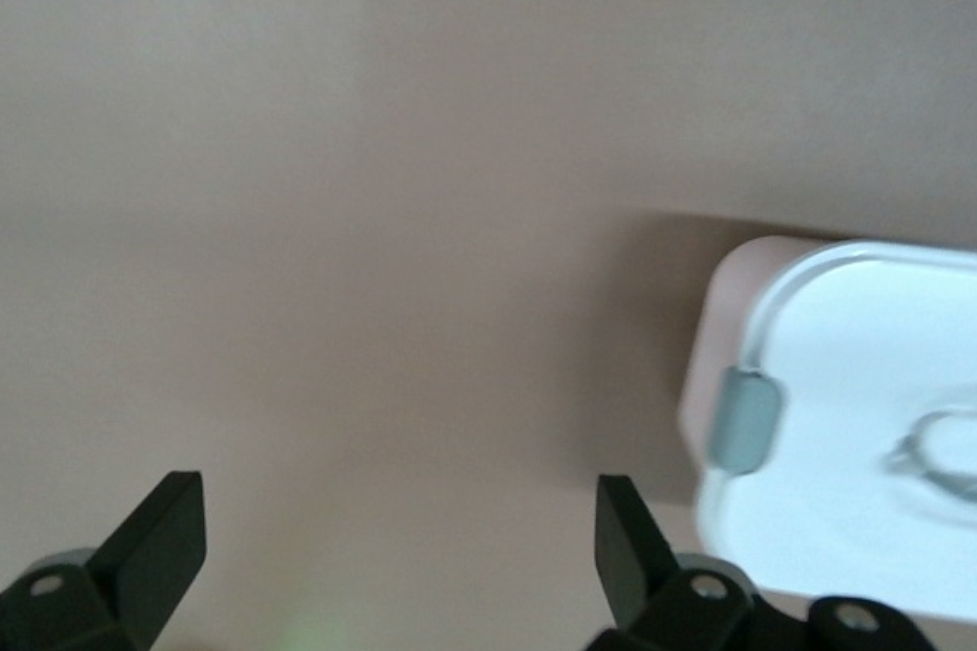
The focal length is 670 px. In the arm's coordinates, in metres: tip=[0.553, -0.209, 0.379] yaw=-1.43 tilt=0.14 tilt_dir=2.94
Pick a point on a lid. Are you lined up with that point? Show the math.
Lid: at (854, 392)
Going straight down, the gripper lands at: (450, 232)
Error right in the image ≈ 0.245 m
Error up in the image ≈ -0.073 m
Image right, in the arm's axes = (cos(yaw), sin(yaw)) = (cos(-1.43), sin(-1.43)) = (0.140, -0.990)
Image up, in the arm's axes = (-sin(yaw), cos(yaw)) = (0.990, 0.140)
Move = error right * image right + error up * image up = 0.245 * (0.140, -0.990) + (-0.073) * (0.990, 0.140) = (-0.038, -0.253) m
Goal = tip + move = (0.553, -0.209) + (-0.038, -0.253) = (0.515, -0.462) m
Distance to move = sqrt((-0.038)^2 + (-0.253)^2) = 0.256 m
Lined up (within 0.02 m)? 0.256 >= 0.02, so no
